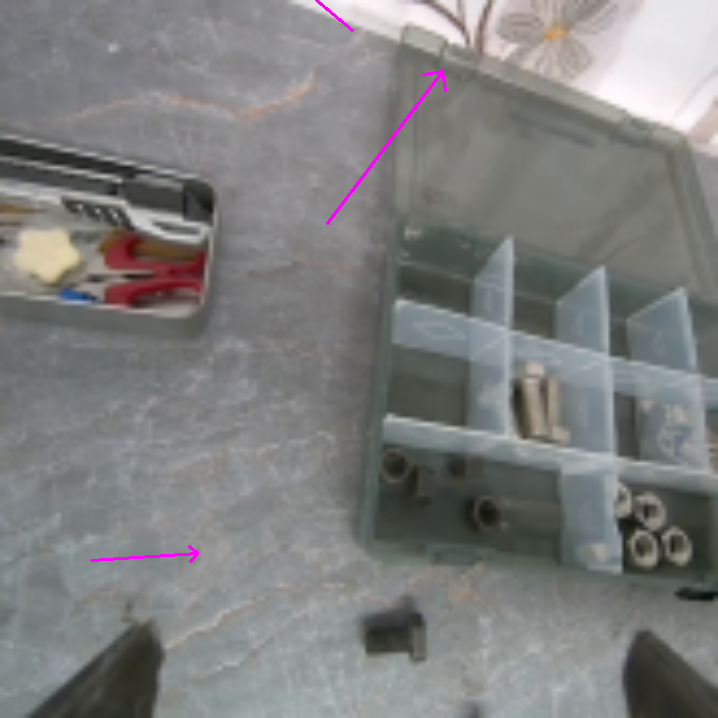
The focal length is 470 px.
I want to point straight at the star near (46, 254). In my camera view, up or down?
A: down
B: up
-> B
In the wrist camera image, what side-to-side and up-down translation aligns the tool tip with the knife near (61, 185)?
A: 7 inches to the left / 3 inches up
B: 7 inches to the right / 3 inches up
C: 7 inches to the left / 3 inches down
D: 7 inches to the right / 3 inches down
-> A
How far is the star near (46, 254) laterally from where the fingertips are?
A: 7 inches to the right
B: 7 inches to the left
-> B
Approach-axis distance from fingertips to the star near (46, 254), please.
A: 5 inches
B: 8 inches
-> B
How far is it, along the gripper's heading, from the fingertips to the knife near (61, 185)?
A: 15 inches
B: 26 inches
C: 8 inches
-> C
